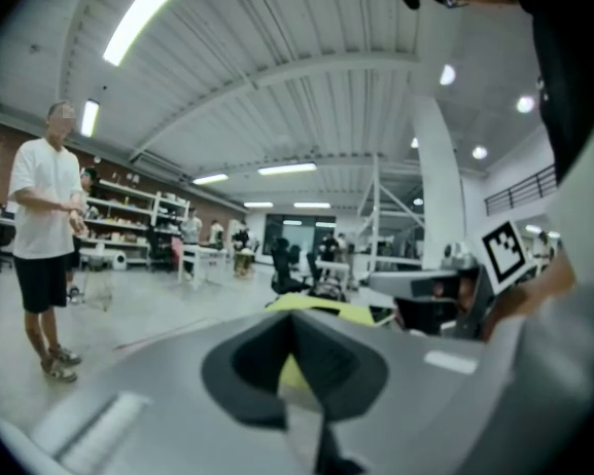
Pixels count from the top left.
depth of the surface at (409, 155) = 2.37 metres.
the surface at (285, 95) distance from lens = 1.54 metres.
sensor-to-surface at (200, 202) distance = 4.63 metres.
nearer the camera, the surface at (342, 217) or the surface at (347, 156) = The surface at (347, 156).
